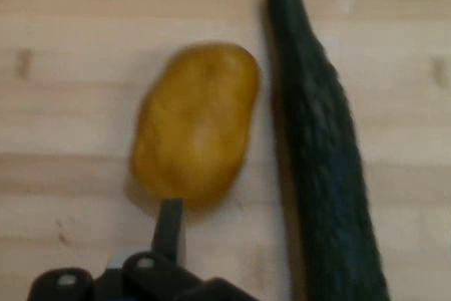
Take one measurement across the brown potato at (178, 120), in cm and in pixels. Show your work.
Real span ≈ 5.8 cm
Edges: (138, 112), (250, 135)
Apparent span = sqrt((250 - 138)^2 + (135 - 112)^2) = 114 px
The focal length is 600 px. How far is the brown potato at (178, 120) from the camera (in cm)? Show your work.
Depth = focal length * real span / apparent span = 600 * 5.8 / 114 = 30.5 cm
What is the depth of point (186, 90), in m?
0.297
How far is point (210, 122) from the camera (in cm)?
29.2
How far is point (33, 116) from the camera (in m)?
0.353
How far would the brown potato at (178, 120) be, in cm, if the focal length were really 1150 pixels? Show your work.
Depth = focal length * real span / apparent span = 1150 * 5.8 / 114 = 58.5 cm
